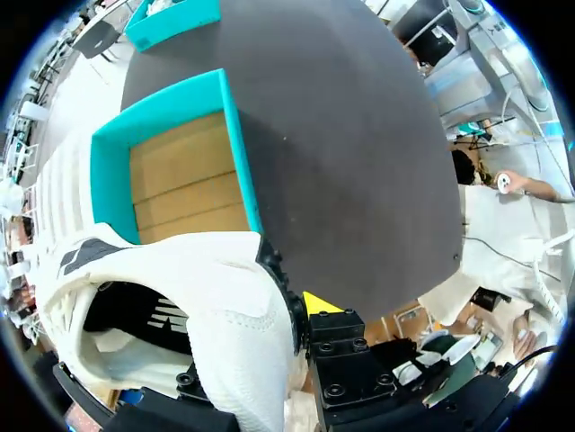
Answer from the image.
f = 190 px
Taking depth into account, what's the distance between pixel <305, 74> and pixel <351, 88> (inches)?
4.8 in.
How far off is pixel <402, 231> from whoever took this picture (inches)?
16.4 in.
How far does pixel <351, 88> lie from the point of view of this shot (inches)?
14.9 in.
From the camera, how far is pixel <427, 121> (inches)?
16.1 in.
